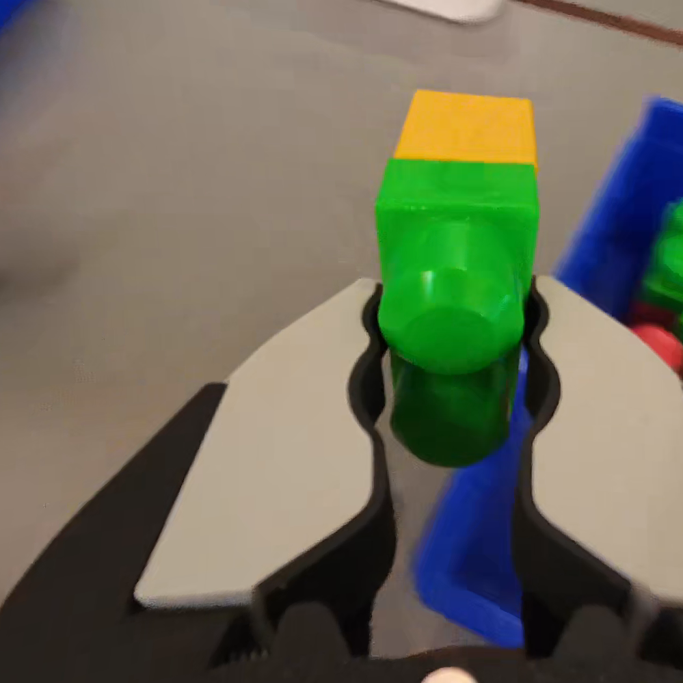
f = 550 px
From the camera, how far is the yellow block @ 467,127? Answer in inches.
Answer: Somewhere near 4.8 in.
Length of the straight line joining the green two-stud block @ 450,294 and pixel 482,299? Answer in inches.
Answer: My estimate is 0.2 in.
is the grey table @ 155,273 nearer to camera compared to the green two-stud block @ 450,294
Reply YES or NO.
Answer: NO
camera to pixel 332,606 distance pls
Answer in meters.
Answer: 0.075 m from the camera.
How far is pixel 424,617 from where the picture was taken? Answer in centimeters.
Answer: Roughly 30.0 cm from the viewpoint.
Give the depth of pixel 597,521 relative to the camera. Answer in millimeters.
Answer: Its depth is about 65 mm.
